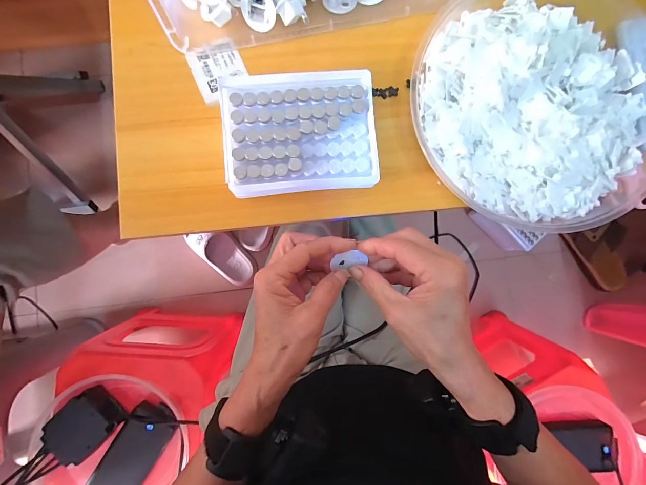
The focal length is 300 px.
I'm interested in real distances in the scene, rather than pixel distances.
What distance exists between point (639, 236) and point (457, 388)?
0.882m

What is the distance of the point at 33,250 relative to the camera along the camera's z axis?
0.422 meters

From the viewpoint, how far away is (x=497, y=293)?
2.613ft

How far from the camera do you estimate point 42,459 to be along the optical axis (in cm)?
43.1

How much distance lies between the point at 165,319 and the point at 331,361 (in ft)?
1.731

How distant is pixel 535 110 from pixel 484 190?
0.284ft

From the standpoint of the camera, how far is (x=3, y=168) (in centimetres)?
82.3

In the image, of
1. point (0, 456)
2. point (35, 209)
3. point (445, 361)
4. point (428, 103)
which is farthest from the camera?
point (0, 456)

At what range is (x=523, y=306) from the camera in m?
0.799

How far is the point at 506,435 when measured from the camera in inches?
9.15

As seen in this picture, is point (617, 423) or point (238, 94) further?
point (617, 423)

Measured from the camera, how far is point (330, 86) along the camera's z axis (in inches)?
10.25

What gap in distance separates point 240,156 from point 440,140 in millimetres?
179

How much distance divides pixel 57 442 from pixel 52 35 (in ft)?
2.634

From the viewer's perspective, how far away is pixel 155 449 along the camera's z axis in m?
0.457

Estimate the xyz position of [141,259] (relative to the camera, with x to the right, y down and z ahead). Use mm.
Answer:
(-466, 43, 780)

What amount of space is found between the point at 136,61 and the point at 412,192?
0.957 feet

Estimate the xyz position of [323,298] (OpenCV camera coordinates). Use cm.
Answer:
(0.0, 4.3, 23.3)

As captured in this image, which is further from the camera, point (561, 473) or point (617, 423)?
point (617, 423)

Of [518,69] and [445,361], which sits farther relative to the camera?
[518,69]

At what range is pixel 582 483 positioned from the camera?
0.777ft

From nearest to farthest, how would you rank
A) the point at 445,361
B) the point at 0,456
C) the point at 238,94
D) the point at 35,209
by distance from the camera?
the point at 445,361, the point at 238,94, the point at 35,209, the point at 0,456

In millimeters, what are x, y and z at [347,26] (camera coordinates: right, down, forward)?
(24, -211, 299)
